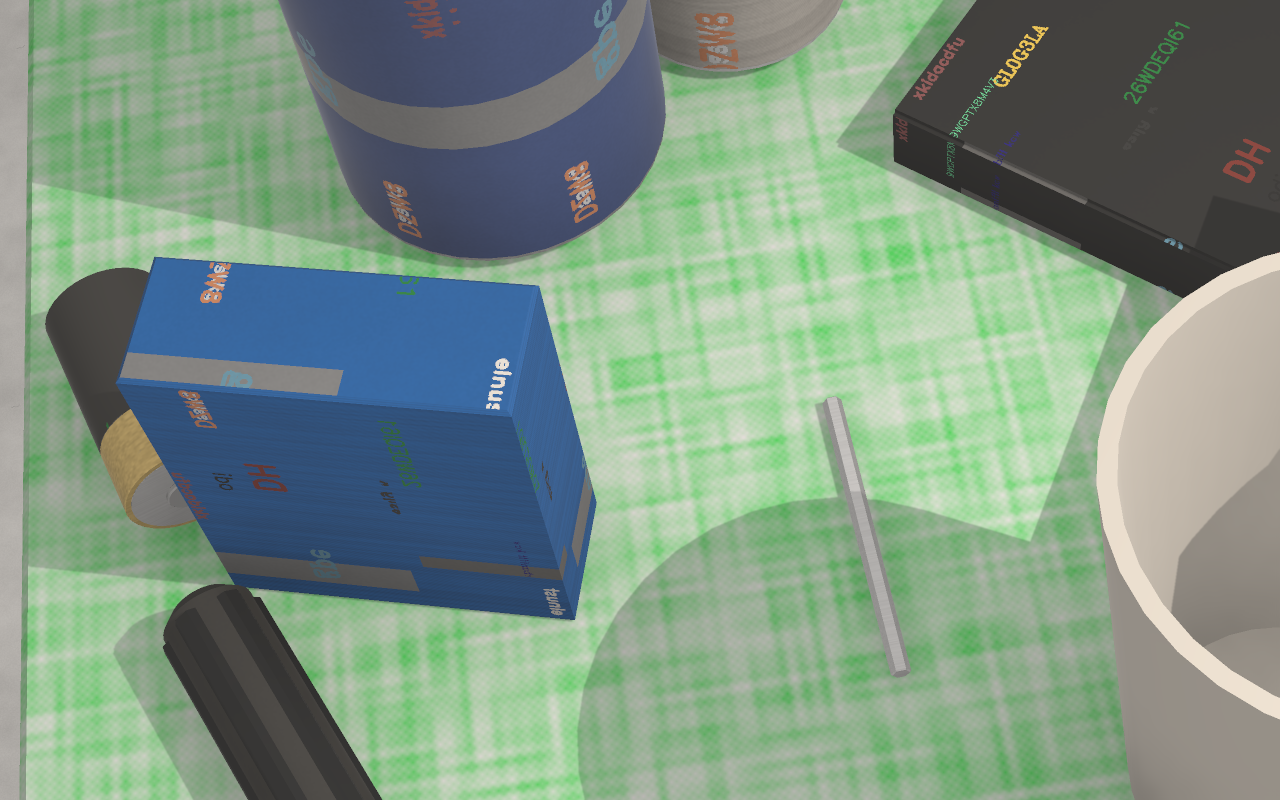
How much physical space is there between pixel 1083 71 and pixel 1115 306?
51mm

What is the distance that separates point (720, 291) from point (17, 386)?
39.88 inches

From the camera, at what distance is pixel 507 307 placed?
0.402 m

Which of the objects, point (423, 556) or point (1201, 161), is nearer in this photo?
point (423, 556)

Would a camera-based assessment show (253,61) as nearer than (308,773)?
No

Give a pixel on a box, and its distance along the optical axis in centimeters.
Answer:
(366, 433), 40.5 centimeters

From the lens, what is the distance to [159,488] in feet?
1.533

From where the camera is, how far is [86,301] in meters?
0.482

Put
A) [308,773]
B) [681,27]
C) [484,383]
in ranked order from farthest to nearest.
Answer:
[681,27], [308,773], [484,383]

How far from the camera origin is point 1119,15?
1.643 feet

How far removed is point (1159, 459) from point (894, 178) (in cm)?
14.7

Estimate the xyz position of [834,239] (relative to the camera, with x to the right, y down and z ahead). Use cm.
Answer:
(4.2, -3.4, 50.1)

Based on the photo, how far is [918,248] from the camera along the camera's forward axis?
49.8 centimetres

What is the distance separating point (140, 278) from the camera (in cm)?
48.9

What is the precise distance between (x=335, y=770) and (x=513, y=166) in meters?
0.128

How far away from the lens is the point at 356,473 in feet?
1.376

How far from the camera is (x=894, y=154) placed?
50.7 cm

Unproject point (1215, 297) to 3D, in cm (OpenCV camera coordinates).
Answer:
(8.7, -1.6, 35.4)
